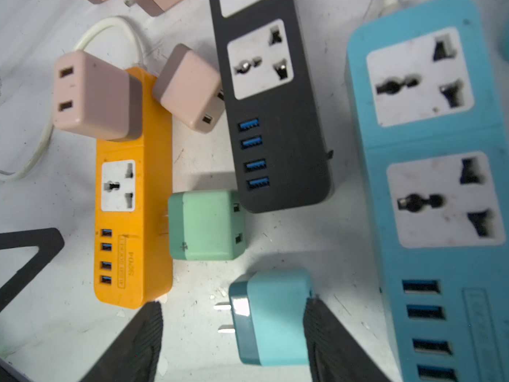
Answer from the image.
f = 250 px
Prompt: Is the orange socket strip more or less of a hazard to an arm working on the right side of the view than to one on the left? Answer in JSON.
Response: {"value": "less"}

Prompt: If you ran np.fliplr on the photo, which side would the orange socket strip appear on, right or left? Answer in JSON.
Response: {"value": "right"}

